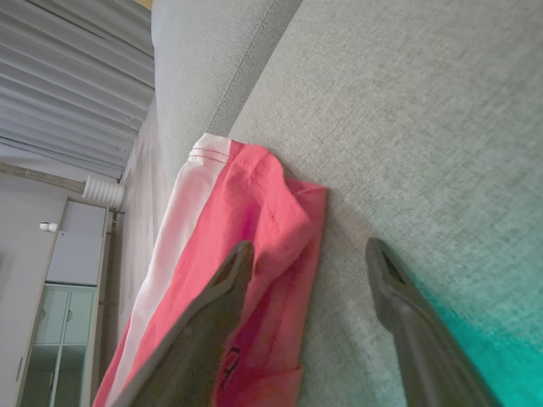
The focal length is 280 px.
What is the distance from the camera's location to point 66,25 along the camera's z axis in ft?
9.413

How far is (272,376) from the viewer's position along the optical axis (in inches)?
3.93

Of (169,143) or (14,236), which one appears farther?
(14,236)

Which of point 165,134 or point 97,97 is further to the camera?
point 97,97

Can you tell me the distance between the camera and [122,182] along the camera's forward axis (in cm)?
367.7

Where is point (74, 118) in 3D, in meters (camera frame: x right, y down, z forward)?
(-2.149, -0.929, 3.360)

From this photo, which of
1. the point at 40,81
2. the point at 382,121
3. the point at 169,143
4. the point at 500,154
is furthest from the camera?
the point at 40,81

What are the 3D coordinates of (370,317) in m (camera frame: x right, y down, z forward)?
(0.033, 0.038, 0.087)

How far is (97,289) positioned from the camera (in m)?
2.193

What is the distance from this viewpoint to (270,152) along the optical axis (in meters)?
0.158

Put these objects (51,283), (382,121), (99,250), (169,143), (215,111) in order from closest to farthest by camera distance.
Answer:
1. (382,121)
2. (215,111)
3. (169,143)
4. (51,283)
5. (99,250)

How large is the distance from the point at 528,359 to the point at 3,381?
267.4cm

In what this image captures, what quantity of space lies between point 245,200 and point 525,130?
0.118m

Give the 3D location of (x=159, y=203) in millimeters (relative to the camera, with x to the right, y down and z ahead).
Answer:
(-742, 6, 1965)

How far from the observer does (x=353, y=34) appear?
0.140 m

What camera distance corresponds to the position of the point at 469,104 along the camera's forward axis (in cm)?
8.1

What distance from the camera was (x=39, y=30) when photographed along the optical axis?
2829 mm

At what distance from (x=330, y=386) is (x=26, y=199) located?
3.692 meters

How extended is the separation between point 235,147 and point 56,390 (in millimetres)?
2258

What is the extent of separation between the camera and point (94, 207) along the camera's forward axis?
2.811 m

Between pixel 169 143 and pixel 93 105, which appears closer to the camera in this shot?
pixel 169 143

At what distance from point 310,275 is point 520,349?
0.070 m

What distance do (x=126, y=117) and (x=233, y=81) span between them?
3.578 m
